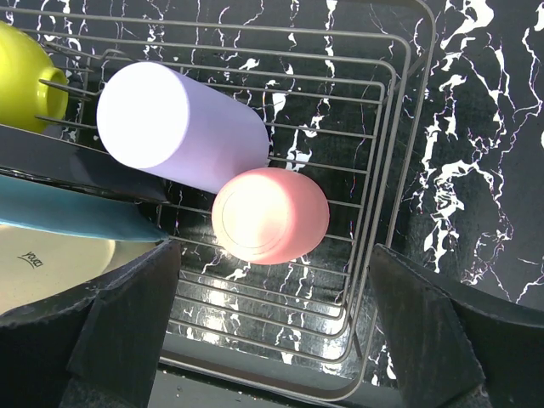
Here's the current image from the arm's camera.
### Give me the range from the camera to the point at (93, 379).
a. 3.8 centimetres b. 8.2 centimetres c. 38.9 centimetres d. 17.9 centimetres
b

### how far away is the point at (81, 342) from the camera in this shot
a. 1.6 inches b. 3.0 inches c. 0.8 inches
b

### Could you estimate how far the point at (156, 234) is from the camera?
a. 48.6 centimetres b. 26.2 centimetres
b

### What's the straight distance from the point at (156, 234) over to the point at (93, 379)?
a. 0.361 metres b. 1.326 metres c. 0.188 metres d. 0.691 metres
c

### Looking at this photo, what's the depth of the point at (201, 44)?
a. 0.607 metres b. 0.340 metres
b

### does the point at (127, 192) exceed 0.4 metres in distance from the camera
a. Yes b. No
b

